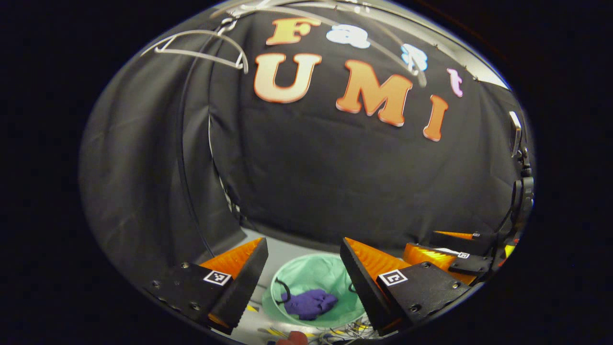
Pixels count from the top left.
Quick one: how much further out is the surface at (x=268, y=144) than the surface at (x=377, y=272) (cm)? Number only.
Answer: 49.8
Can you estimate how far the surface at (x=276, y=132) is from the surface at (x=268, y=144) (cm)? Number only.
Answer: 6.6
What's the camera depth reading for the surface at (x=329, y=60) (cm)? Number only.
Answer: 40.1
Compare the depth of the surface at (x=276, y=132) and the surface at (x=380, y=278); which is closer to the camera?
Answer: surface at (x=380, y=278)
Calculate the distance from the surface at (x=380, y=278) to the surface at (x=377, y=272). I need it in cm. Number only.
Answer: 1.6
